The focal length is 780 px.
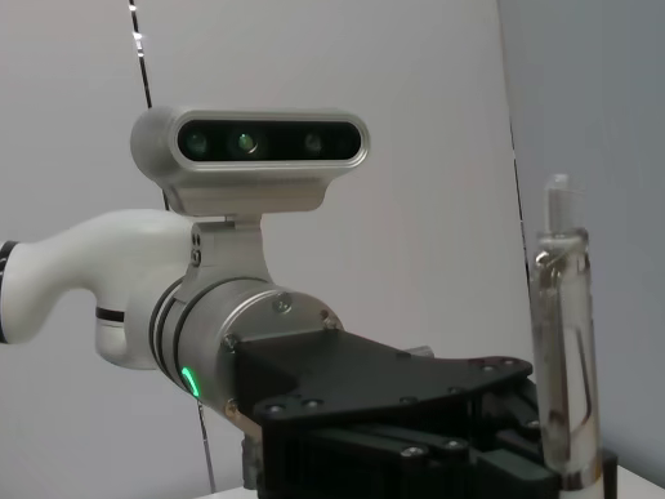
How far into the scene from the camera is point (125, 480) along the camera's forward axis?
819mm

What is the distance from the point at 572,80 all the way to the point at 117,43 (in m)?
0.444

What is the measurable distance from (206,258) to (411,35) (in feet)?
1.937

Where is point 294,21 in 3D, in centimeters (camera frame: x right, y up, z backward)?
(-3.9, 23.6, -81.2)

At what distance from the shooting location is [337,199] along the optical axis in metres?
0.845

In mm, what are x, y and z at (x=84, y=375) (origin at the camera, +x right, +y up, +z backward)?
(-250, -128, -797)

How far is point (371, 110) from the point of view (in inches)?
33.23

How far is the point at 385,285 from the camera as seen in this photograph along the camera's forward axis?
87.1 centimetres

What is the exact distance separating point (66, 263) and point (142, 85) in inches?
14.74

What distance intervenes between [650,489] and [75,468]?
0.557 m

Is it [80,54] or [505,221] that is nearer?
[80,54]

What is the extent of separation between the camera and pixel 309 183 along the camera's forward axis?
314mm

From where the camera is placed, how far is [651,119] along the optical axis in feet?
2.161

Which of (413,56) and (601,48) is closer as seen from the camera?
(601,48)

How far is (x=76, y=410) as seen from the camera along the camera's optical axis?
31.43 inches

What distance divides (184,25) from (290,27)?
4.21 inches

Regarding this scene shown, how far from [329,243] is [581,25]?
0.333 m

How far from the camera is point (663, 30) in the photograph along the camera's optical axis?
62.8cm

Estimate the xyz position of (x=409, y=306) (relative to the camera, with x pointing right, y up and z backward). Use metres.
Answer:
(0.087, -0.064, -0.881)

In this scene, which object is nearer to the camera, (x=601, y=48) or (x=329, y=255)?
(x=601, y=48)

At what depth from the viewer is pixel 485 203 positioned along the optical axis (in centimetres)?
89.1
